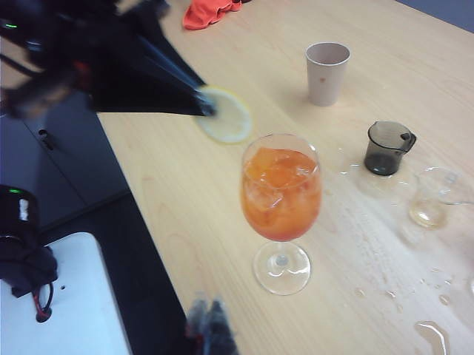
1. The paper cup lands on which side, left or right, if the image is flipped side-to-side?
Left
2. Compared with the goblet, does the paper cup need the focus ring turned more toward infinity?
Yes
